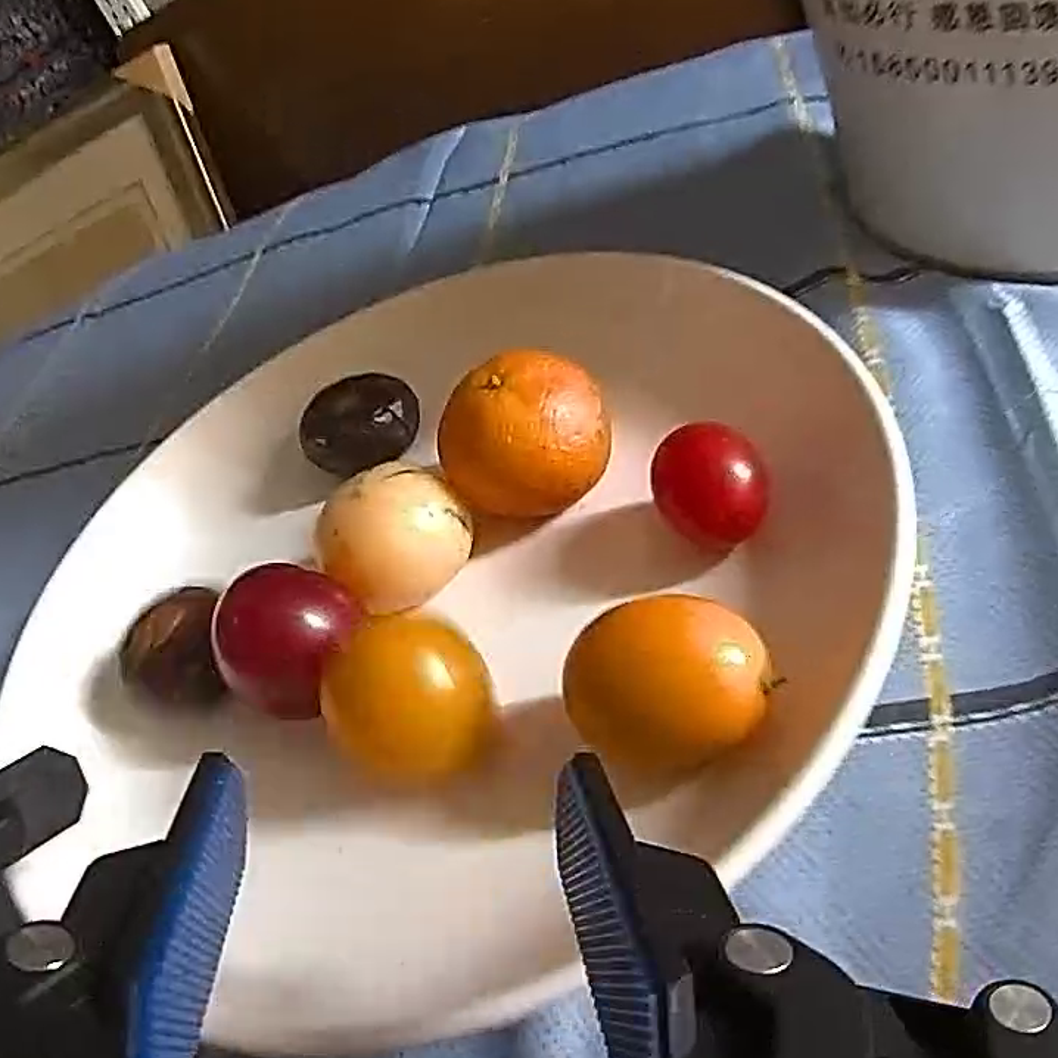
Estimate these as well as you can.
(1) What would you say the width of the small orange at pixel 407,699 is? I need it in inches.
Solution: 1.5
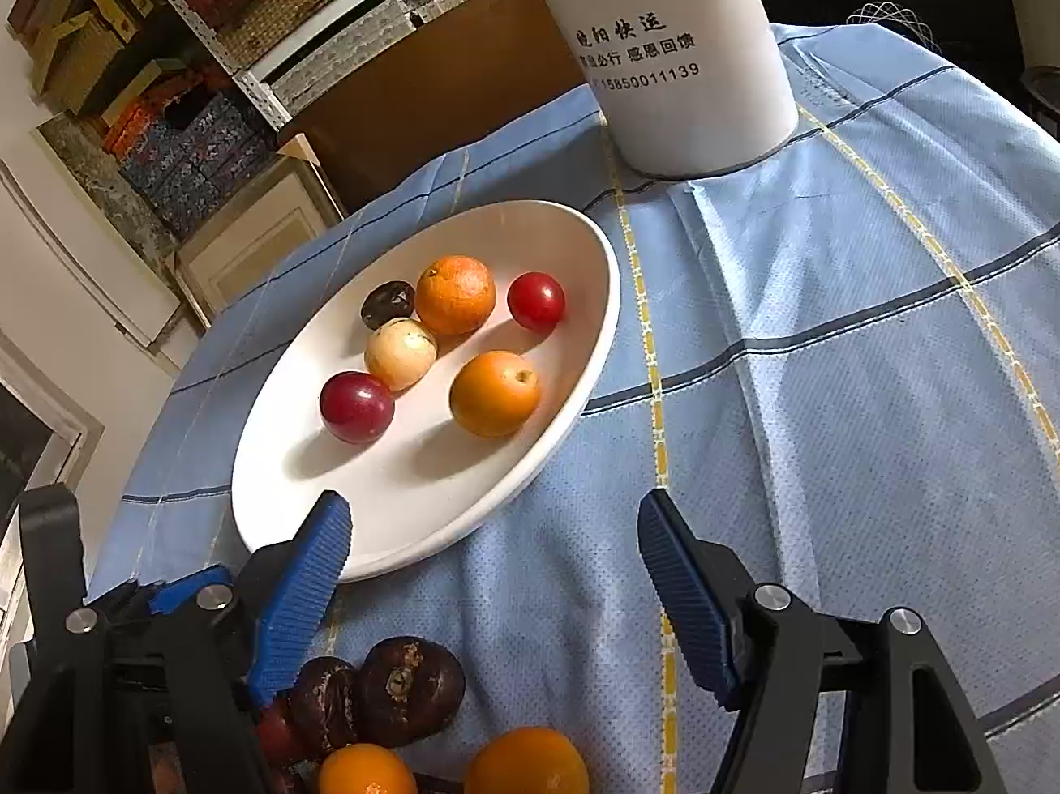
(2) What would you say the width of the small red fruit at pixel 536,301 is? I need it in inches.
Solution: 1.1
